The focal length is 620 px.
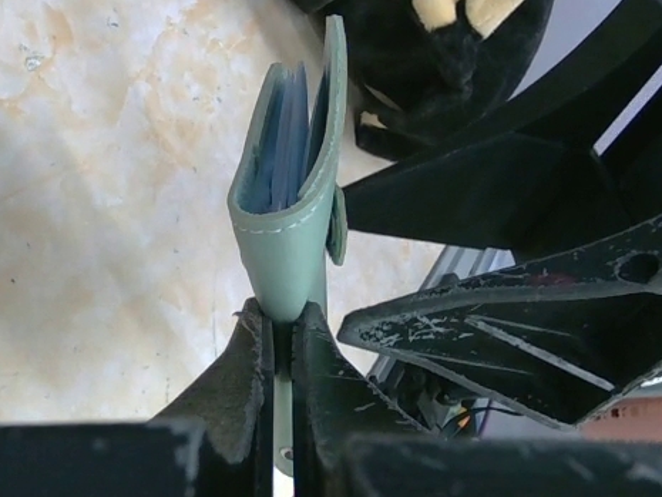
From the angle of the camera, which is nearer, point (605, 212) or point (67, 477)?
point (67, 477)

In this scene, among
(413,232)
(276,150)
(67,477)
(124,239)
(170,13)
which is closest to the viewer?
(67,477)

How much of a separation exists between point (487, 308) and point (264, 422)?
106mm

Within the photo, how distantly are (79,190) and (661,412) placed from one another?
78.1 centimetres

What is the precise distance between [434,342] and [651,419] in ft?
2.450

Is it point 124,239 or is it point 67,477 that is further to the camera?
point 124,239

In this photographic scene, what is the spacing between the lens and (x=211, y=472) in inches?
1.56

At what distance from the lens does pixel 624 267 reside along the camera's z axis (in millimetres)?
156

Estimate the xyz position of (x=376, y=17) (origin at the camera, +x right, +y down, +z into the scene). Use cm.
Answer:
(3.1, -16.1, 42.9)

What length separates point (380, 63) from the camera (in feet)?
1.542

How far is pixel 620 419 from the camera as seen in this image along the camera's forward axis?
822 millimetres

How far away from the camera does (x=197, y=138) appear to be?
1.117 feet

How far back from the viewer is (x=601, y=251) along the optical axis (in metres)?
0.160

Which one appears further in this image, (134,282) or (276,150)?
(134,282)

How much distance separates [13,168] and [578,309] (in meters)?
0.217

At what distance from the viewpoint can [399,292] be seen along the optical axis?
1.678 ft

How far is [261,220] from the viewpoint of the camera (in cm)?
11.2

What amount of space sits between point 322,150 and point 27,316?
173mm

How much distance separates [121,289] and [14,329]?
0.181ft

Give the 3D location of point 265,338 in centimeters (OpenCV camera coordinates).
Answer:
(-1.3, 1.7, 11.6)

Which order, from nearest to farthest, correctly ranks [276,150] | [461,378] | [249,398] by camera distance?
[249,398] < [276,150] < [461,378]

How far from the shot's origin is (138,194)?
298 millimetres

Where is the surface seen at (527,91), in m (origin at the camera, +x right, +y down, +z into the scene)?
(0.064, -0.051, 0.204)
